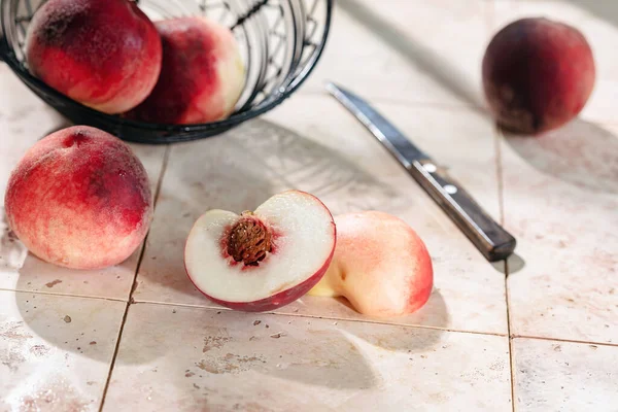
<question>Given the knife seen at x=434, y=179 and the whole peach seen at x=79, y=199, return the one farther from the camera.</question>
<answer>knife</answer>
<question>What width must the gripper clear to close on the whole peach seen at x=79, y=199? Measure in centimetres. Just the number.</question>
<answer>6.8</answer>
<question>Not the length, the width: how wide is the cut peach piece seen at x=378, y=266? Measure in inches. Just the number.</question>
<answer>2.0</answer>
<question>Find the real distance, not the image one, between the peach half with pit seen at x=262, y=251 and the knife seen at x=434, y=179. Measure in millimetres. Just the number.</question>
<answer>136</answer>
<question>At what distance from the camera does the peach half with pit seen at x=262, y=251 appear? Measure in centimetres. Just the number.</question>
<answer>56.9</answer>
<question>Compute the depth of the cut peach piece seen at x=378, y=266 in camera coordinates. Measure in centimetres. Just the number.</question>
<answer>58.1</answer>
